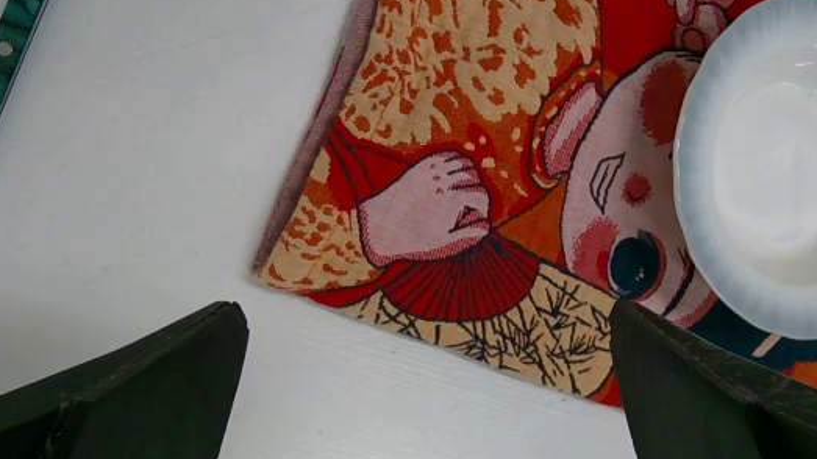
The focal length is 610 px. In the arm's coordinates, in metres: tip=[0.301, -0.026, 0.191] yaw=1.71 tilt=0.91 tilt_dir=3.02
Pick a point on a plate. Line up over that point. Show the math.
Plate: at (808, 144)
Spot straight below the gripper: (337, 272)
Error right in the image ~ 0.304 m
Error up in the image ~ 0.075 m
Image right, in the arm's axes = (cos(yaw), sin(yaw)) = (cos(1.71), sin(1.71)) = (-0.139, 0.990)
Image up, in the arm's axes = (-sin(yaw), cos(yaw)) = (-0.990, -0.139)
Move = error right * image right + error up * image up = 0.304 * (-0.139, 0.990) + 0.075 * (-0.990, -0.139) = (-0.117, 0.291) m
Target = tip + move = (0.301, -0.026) + (-0.117, 0.291) = (0.184, 0.265) m
Length of the move = sqrt((-0.117)**2 + 0.291**2) = 0.314 m
Lined up to begin with (within 0.02 m)? 0.314 >= 0.02, so no
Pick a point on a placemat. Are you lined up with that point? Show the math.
Placemat: at (474, 203)
Spot straight below the gripper: (337, 272)
Error right in the image ~ 0.075 m
Error up in the image ~ 0.035 m
Image right, in the arm's axes = (cos(yaw), sin(yaw)) = (cos(1.71), sin(1.71)) = (-0.139, 0.990)
Image up, in the arm's axes = (-sin(yaw), cos(yaw)) = (-0.990, -0.139)
Move = error right * image right + error up * image up = 0.075 * (-0.139, 0.990) + 0.035 * (-0.990, -0.139) = (-0.045, 0.069) m
Target = tip + move = (0.301, -0.026) + (-0.045, 0.069) = (0.256, 0.043) m
Length of the move = sqrt((-0.045)**2 + 0.069**2) = 0.082 m
Lined up (within 0.02 m)? 0.082 >= 0.02, so no
